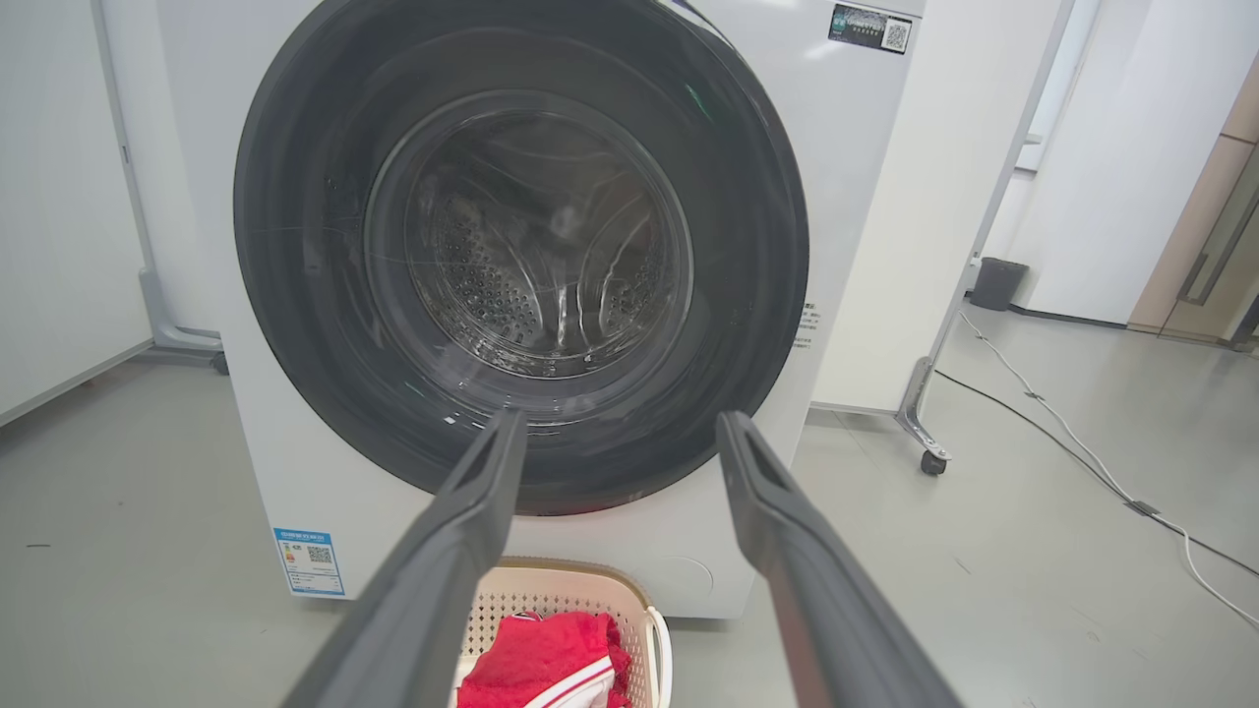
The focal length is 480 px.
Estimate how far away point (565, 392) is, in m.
0.483
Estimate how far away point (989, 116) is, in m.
0.871
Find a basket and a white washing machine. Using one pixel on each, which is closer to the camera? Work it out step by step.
Basket: pixel (539, 586), depth ≈ 51.9 cm
White washing machine: pixel (531, 190), depth ≈ 41.7 cm
Comparison: 41.7 < 51.9
Closer to the camera: white washing machine
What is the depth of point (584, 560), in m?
0.544
